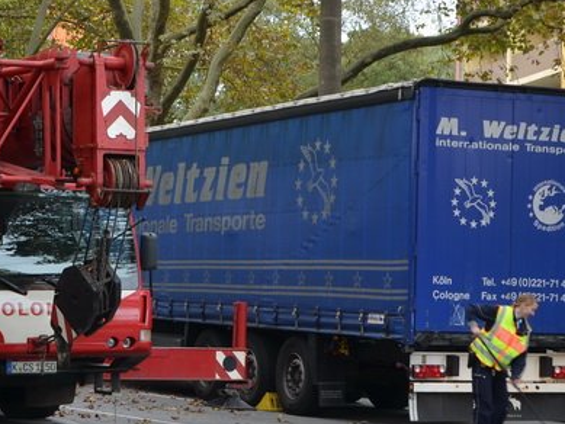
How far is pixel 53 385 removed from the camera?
1497 centimetres

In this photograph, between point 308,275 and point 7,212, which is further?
point 308,275

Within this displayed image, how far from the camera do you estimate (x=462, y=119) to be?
15.9 meters

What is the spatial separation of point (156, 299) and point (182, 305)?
68cm

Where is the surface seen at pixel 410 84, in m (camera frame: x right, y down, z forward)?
(1.30, -1.30, 15.86)

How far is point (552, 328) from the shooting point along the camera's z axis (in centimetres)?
1636

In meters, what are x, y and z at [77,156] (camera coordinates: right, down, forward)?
(-1.84, -0.51, 13.60)

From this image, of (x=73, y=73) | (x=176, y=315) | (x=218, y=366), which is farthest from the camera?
(x=176, y=315)

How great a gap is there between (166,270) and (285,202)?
3.10 m

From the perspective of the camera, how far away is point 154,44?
23718 millimetres

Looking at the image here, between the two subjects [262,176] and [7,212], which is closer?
[7,212]

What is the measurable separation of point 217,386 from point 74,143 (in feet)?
18.8

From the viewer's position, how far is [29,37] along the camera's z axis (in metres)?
31.2

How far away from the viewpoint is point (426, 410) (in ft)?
51.5

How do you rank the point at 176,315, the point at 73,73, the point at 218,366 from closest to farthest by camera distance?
the point at 73,73
the point at 218,366
the point at 176,315

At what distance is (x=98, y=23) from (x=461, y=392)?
16.4 meters

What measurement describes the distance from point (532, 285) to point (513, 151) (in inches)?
55.9

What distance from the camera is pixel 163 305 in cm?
2051

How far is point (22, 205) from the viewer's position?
13.5m

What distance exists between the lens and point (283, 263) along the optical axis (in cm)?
1787

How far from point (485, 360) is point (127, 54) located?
14.3 ft

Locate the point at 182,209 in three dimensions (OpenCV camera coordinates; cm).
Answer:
(-134, -3, 2034)

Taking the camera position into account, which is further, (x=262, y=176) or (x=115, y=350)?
(x=262, y=176)
